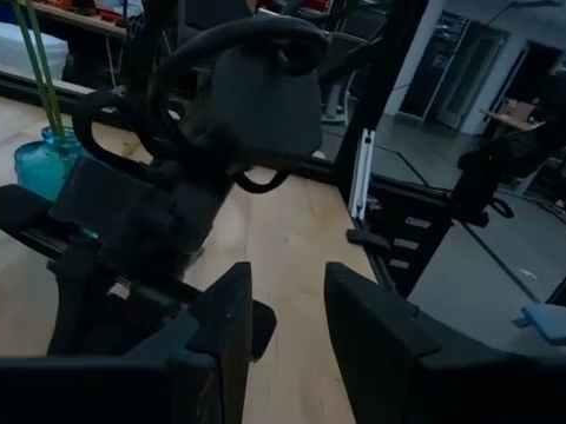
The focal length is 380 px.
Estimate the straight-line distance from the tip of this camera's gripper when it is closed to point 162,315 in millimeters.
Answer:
113

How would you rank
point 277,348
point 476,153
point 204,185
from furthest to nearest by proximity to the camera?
point 476,153 → point 277,348 → point 204,185

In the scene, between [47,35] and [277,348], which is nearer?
[277,348]

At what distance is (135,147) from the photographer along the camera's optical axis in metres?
0.556

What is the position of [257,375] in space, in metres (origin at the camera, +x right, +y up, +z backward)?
(-0.018, -0.115, -0.267)

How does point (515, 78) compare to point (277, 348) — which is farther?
point (515, 78)

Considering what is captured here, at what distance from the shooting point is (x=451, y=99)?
523.1cm

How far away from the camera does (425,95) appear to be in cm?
527.2

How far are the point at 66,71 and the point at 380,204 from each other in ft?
8.299

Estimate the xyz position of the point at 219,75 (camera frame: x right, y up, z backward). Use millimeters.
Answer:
(-29, 62, -172)

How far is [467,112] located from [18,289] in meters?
5.723

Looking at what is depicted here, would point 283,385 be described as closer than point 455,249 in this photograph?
Yes

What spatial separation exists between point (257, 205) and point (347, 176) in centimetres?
19.9

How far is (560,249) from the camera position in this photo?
3533mm

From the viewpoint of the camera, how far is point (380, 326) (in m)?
0.071

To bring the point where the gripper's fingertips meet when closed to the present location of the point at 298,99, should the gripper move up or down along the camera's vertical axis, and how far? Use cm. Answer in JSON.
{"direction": "up", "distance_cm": 7.6}

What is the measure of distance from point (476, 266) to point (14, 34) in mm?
3158

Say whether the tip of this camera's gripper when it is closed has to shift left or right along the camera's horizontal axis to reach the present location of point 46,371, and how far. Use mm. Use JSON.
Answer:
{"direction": "left", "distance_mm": 24}

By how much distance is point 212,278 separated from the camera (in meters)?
0.346

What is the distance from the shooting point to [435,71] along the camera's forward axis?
16.985 ft

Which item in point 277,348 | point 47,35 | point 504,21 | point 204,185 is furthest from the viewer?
point 504,21

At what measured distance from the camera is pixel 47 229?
0.755 ft

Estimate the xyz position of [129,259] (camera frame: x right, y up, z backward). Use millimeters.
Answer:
(-76, -24, -183)

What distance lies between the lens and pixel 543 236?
3700 mm

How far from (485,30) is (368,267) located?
218.02 inches

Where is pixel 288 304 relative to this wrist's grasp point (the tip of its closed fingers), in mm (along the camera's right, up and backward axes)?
(2, -64, -237)

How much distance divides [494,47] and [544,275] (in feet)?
10.780
